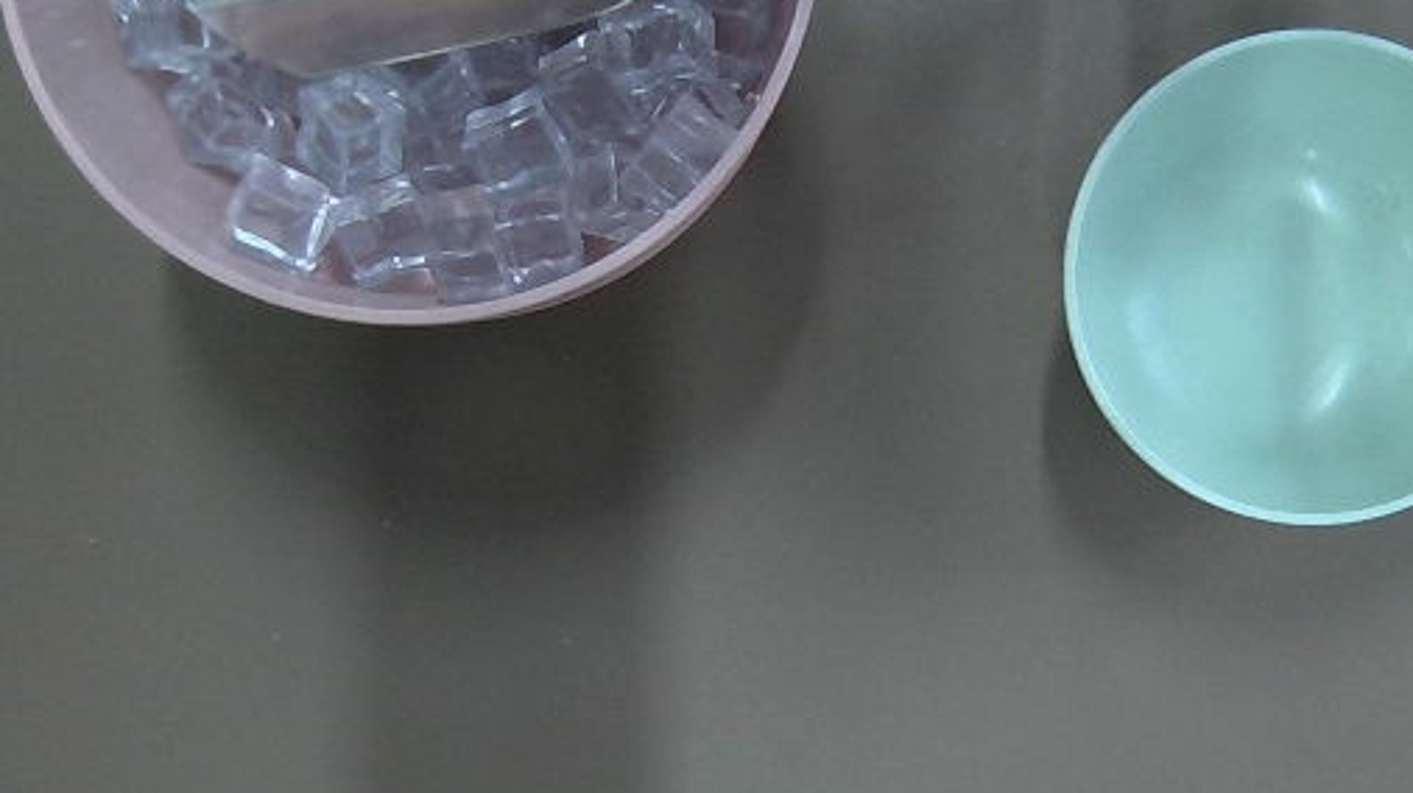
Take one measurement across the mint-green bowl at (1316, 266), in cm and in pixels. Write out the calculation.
Actual size ~ 13.5 cm
Edge pixels: (1312, 32), (1312, 523)
Size in the image = 523 - 32 = 491 px
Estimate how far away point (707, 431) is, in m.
0.406
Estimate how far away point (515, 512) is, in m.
0.404
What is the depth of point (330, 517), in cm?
40.3
